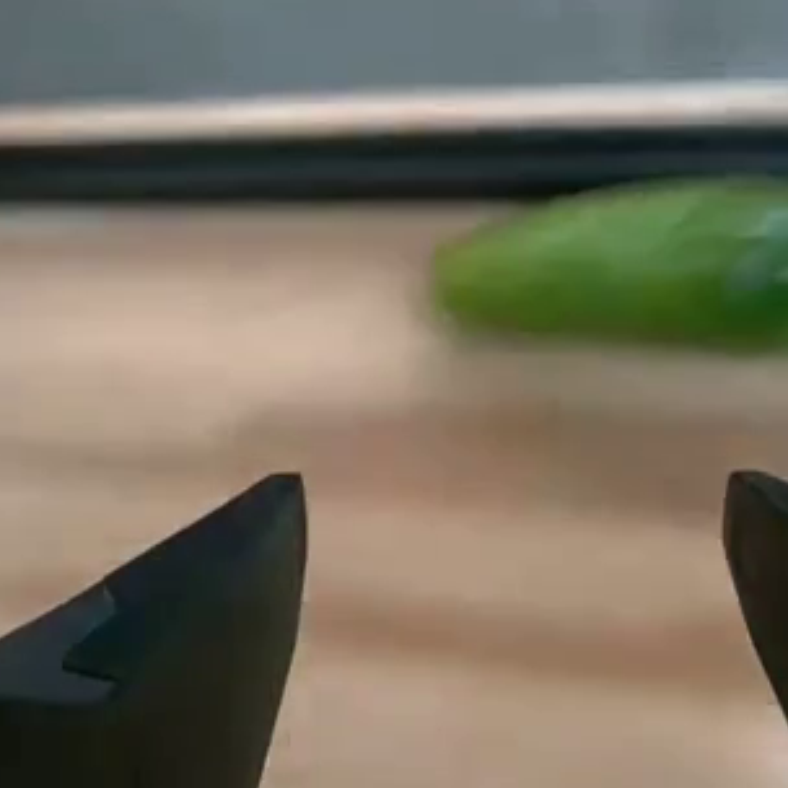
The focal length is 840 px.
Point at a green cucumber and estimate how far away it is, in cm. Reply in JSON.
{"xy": [755, 268], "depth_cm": 20.6}
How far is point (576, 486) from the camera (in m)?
0.24
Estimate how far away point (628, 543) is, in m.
0.23
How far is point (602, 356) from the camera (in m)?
0.25
